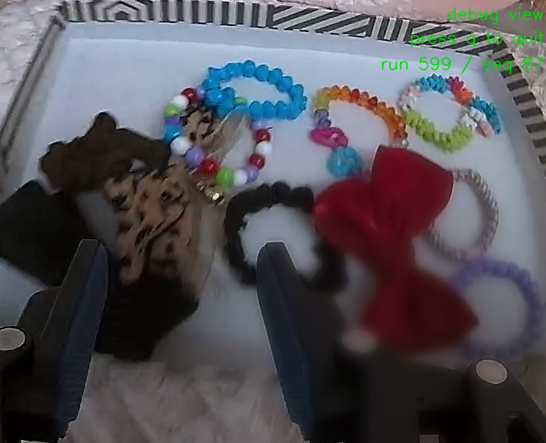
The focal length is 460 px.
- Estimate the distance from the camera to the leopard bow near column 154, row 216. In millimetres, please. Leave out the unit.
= 182
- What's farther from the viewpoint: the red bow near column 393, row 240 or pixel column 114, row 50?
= pixel column 114, row 50
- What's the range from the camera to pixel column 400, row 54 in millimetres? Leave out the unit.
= 313
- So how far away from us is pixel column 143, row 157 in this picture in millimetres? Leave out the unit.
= 222
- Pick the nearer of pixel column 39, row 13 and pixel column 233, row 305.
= pixel column 233, row 305
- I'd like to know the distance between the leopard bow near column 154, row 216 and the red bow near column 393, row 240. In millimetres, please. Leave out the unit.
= 117
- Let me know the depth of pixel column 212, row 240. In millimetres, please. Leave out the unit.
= 229
